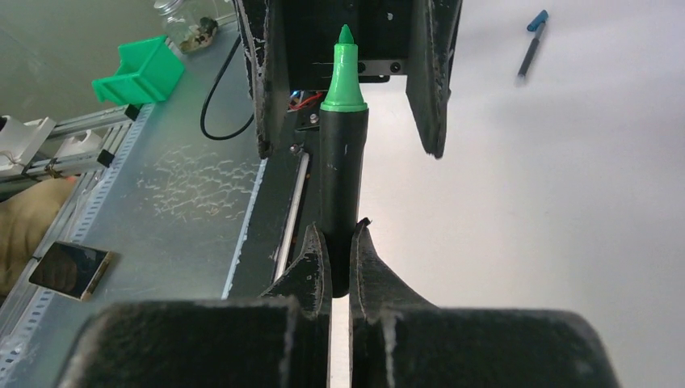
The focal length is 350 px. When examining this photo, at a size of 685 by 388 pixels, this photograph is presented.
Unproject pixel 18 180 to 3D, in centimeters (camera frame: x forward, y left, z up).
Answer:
(78.2, 74.0, 3.0)

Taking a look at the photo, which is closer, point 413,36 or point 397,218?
point 413,36

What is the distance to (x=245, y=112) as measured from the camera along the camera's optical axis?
1.981 ft

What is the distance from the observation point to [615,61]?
39.8 cm

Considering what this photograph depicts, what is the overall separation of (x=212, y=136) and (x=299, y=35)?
1.541 feet

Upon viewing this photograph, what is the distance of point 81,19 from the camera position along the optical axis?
4.002 feet

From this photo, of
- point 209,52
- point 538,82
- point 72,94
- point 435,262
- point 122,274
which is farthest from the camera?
point 72,94

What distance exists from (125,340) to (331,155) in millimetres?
90

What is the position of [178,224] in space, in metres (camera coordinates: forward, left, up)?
(0.519, 0.249, -0.045)

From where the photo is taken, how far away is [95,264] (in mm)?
522

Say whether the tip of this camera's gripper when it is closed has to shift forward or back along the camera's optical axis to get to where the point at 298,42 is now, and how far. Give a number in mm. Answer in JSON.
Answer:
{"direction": "forward", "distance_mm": 32}

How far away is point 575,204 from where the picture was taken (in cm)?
33.3

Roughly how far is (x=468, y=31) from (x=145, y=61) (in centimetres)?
60.4

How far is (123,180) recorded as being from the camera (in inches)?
25.04

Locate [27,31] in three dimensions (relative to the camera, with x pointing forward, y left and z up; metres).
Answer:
(1.246, 1.148, 0.587)

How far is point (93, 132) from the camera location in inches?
30.08

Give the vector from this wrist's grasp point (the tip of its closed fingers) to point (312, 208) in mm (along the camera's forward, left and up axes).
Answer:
(298, 41, -1)

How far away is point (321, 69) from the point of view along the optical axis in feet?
0.62

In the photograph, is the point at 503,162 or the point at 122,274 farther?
the point at 122,274

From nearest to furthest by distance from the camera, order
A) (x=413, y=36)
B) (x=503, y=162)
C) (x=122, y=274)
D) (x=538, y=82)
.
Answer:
(x=413, y=36)
(x=503, y=162)
(x=538, y=82)
(x=122, y=274)

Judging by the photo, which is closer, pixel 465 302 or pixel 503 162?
pixel 465 302

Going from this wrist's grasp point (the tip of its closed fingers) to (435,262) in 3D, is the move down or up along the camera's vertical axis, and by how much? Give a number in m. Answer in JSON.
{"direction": "down", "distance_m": 0.053}

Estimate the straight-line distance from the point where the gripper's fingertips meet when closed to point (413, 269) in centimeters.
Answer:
23.0

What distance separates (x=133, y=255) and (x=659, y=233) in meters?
0.63

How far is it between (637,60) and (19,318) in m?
0.92

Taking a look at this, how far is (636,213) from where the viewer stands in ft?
1.02

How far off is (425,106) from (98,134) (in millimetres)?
853
